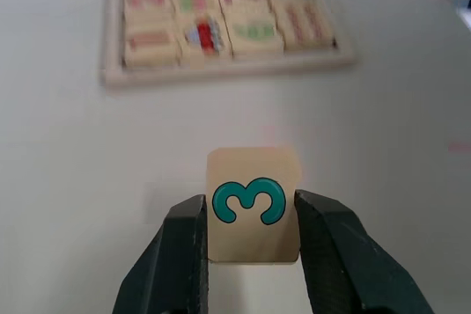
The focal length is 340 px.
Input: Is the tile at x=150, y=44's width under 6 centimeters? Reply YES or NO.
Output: YES
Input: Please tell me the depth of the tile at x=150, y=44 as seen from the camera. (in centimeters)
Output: 18.2 centimeters
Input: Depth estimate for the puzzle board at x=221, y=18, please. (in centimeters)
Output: 19.5 centimeters
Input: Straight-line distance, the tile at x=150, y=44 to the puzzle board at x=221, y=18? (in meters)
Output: 0.044 meters
